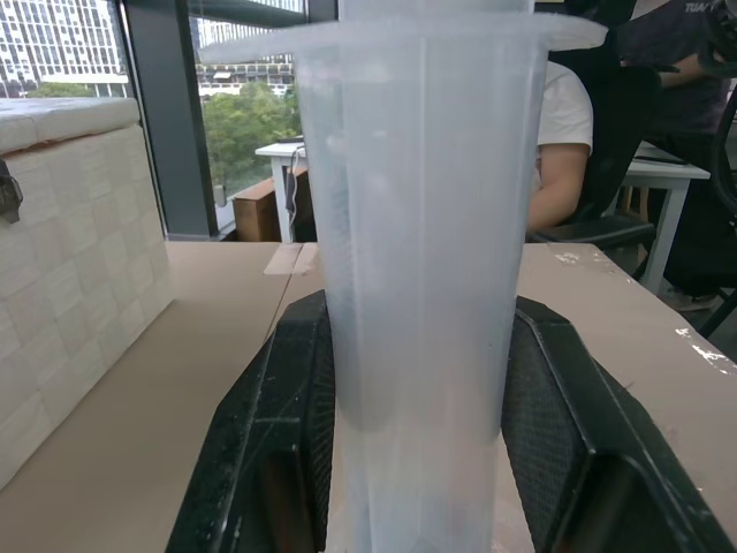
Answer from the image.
Prompt: Of the seated person at pixel <564, 128> and the spot at pixel <96, 234>, which has the smaller depth? Tell me briefly.
Response: The spot at pixel <96, 234> is closer.

Prompt: Tell me: the spot at pixel <483, 230> or the spot at pixel <108, 332>, which is nearer the camera? Tell me briefly.
Response: Looks like the spot at pixel <483, 230>.

Prompt: So how far away from us is the spot at pixel <546, 347> in this picture? A rough figure will do. Tell me briefly.
Response: Close to 3 in.

Prompt: Calculate the distance from the seated person at pixel <564, 128> to the spot at pixel <96, 234>. A rough figure will do. Tell me briefly.
Response: Estimated: 33 in.

Prompt: depth from camera for the spot at pixel <395, 502>
A rough figure will do. Tell me briefly.
Response: It's roughly 4 in from the lens.

Prompt: what is distance of the spot at pixel <428, 323> to the camera
A rough figure will do. Tell me briefly.
Response: Close to 3 in.

Prompt: camera to the spot at pixel <390, 303> distance pls
A rough figure will do. Tell me briefly.
Response: 3 in, roughly.

Prompt: Quick check: how far is the spot at pixel <390, 303> from the spot at pixel <395, 502>? A rough figure will do. Tell me briefly.
Response: Around 2 in, point to point.

